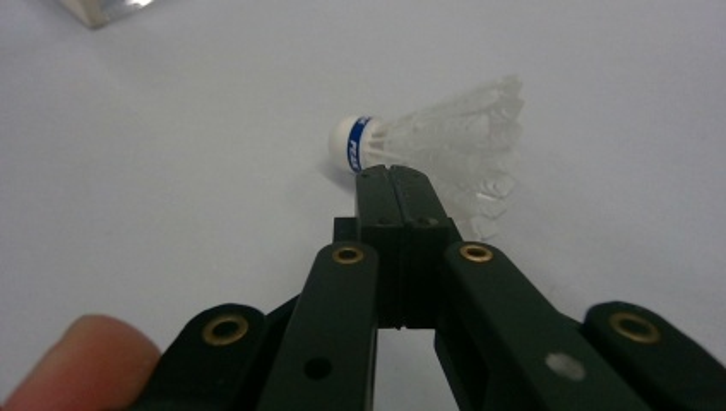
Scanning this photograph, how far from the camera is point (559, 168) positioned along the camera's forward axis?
0.175m

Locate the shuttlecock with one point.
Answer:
(446,139)

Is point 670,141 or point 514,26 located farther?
point 514,26

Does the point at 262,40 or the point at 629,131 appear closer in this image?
the point at 629,131

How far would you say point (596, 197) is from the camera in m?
0.165

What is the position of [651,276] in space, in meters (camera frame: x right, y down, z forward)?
(0.112, 0.028, 0.143)

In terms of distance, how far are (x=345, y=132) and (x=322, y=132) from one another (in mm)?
36

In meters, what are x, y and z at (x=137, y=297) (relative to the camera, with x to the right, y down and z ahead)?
(-0.091, 0.037, 0.150)

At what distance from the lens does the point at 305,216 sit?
0.168m

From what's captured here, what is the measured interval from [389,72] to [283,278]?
13.8 cm

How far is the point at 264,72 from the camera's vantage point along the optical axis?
22.8 centimetres

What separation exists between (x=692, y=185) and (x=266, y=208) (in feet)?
0.631

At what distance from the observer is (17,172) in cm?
19.3

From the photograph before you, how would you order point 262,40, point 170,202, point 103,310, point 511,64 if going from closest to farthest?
1. point 103,310
2. point 170,202
3. point 511,64
4. point 262,40

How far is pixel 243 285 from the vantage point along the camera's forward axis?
0.150 metres

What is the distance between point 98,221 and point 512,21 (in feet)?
0.879

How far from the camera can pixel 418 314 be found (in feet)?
0.280

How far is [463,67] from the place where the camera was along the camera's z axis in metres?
0.221
